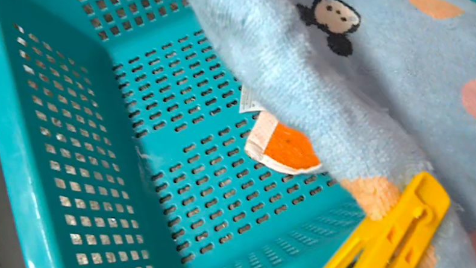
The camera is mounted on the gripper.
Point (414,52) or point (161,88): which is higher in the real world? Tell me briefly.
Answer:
Of point (414,52) and point (161,88), point (414,52) is higher.
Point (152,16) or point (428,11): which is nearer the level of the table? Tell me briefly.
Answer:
Of point (152,16) and point (428,11), point (152,16) is lower.
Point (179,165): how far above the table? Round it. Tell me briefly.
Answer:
Point (179,165) is 0 inches above the table.
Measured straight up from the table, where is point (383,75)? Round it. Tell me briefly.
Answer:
Measured up from the table, point (383,75) is at 3 inches.
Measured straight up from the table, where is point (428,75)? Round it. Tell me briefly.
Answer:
Measured up from the table, point (428,75) is at 3 inches.
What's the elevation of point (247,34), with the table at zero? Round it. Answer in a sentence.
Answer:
Relative to the table, the height of point (247,34) is 8 inches.
